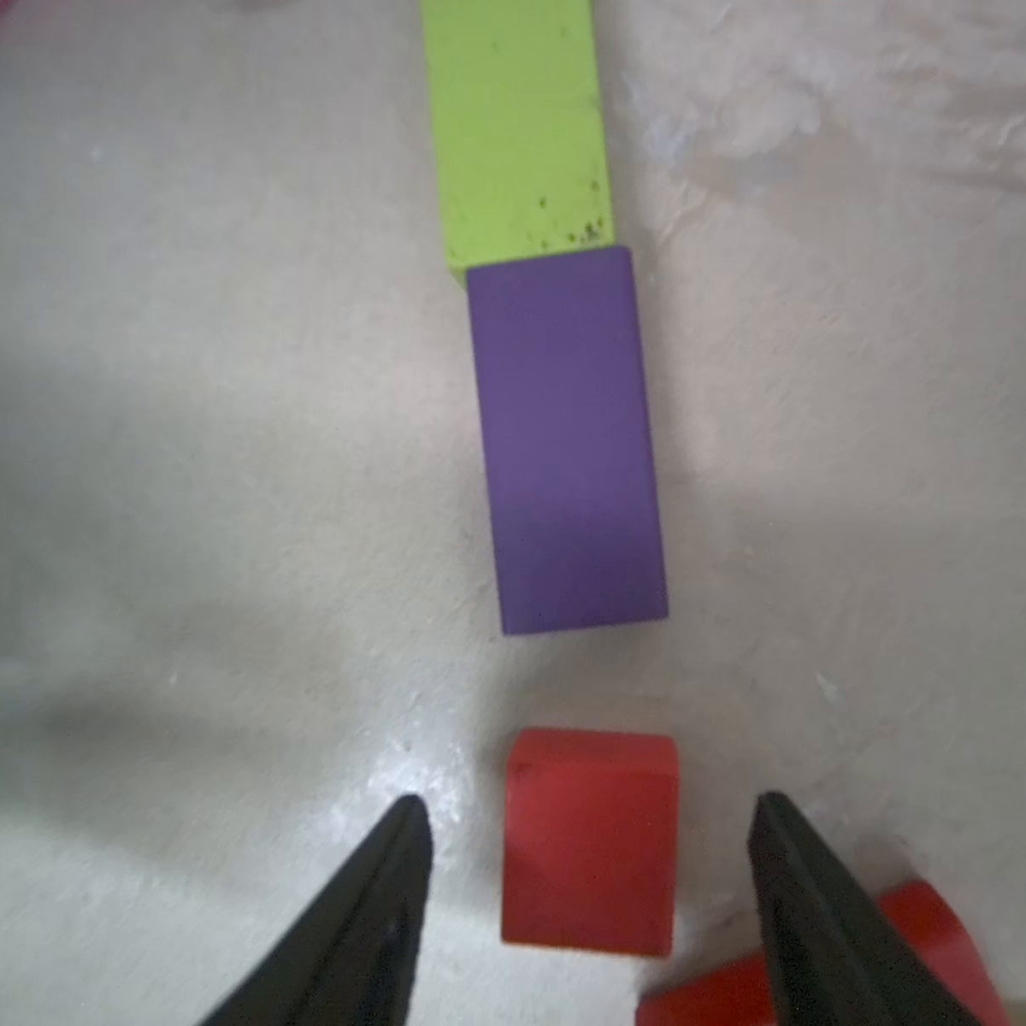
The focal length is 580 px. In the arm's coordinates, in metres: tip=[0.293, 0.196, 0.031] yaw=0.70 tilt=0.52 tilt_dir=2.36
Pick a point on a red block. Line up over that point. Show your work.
Red block: at (589, 844)
Spot straight below the gripper: (595, 827)
Offset right in the picture ≈ -0.001 m
Offset up in the picture ≈ -0.002 m
Picture right, in the arm's axes = (cos(yaw), sin(yaw)) = (cos(0.70), sin(0.70)) = (0.765, 0.644)
Picture up, in the arm's axes = (-sin(yaw), cos(yaw)) = (-0.644, 0.765)
Move = offset right × picture right + offset up × picture up = -0.001 × (0.765, 0.644) + (-0.002) × (-0.644, 0.765) = (0.001, -0.002) m
Goal = tip + move = (0.293, 0.196) + (0.001, -0.002) = (0.294, 0.194) m
Length of the move = √(0.001² + (-0.002)²) = 0.002 m
Lined up before the move (within 0.02 m)? 0.002 < 0.02, so yes
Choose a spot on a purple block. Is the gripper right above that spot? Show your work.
Purple block: at (565, 437)
Spot straight below the gripper: (595, 827)
Offset right in the picture ≈ -0.006 m
Offset up in the picture ≈ 0.063 m
Picture right, in the arm's axes = (cos(yaw), sin(yaw)) = (cos(0.70), sin(0.70)) = (0.765, 0.644)
Picture up, in the arm's axes = (-sin(yaw), cos(yaw)) = (-0.644, 0.765)
Move = offset right × picture right + offset up × picture up = -0.006 × (0.765, 0.644) + 0.063 × (-0.644, 0.765) = (-0.045, 0.044) m
Goal = tip + move = (0.293, 0.196) + (-0.045, 0.044) = (0.248, 0.240) m
Length of the move = √((-0.045)² + 0.044²) = 0.063 m
Lined up (within 0.02 m)? 0.063 ≥ 0.02, so no
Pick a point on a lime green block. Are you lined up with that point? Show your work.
Lime green block: at (516, 132)
Spot straight below the gripper: (595, 827)
Offset right in the picture ≈ -0.015 m
Offset up in the picture ≈ 0.112 m
Picture right, in the arm's axes = (cos(yaw), sin(yaw)) = (cos(0.70), sin(0.70)) = (0.765, 0.644)
Picture up, in the arm's axes = (-sin(yaw), cos(yaw)) = (-0.644, 0.765)
Move = offset right × picture right + offset up × picture up = -0.015 × (0.765, 0.644) + 0.112 × (-0.644, 0.765) = (-0.084, 0.076) m
Goal = tip + move = (0.293, 0.196) + (-0.084, 0.076) = (0.209, 0.272) m
Length of the move = √((-0.084)² + 0.076²) = 0.113 m
Lined up (within 0.02 m)? 0.113 ≥ 0.02, so no
